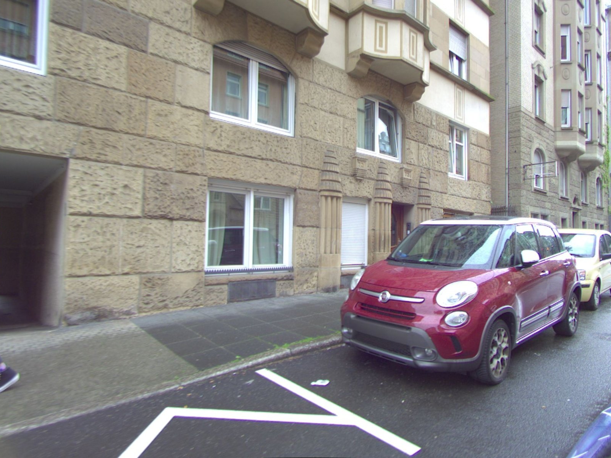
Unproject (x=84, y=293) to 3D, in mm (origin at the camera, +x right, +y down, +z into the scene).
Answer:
(-3141, 882, 5443)

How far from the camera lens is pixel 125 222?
19.1 ft

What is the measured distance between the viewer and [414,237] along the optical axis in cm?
530

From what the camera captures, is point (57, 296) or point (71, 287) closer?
point (71, 287)

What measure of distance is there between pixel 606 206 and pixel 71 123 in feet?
98.1

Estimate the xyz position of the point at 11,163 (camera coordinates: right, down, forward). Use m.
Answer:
(-4.69, -1.00, 6.09)

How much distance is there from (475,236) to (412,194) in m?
4.46

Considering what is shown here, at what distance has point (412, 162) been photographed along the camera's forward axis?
1072 centimetres

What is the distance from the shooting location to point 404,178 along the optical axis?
10.3 m

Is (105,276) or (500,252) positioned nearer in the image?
(500,252)

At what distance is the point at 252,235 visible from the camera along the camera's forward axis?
294 inches

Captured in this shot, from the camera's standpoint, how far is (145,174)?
6006 mm

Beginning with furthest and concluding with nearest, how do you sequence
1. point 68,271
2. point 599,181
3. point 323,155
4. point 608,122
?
point 608,122 > point 599,181 > point 323,155 > point 68,271

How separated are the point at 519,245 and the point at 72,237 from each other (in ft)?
19.0

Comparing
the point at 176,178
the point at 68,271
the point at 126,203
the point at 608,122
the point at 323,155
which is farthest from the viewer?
the point at 608,122

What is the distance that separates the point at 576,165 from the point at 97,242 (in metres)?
23.7

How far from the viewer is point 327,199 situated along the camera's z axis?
8.40 m

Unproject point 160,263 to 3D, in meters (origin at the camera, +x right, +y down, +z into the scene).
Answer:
(-2.34, 0.54, 6.16)

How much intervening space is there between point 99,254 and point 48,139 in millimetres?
1665

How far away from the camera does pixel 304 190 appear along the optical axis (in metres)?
8.07

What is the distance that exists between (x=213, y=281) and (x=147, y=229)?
1.45 meters

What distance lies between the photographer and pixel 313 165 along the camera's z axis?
823cm

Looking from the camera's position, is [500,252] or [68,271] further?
[68,271]
